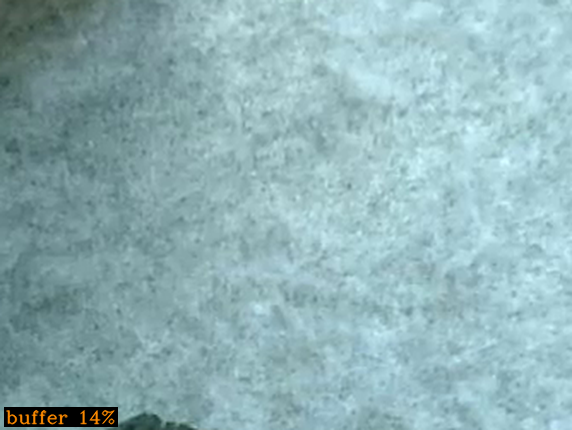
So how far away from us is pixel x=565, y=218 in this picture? 15.7cm
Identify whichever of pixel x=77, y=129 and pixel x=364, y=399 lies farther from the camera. pixel x=77, y=129
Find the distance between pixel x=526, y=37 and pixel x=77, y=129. 9.8cm
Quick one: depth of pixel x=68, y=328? 15.6cm
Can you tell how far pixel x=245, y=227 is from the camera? 16.1cm
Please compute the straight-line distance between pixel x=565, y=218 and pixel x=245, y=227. 6.2cm
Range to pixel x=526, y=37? 17.2cm
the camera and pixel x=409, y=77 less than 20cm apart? yes
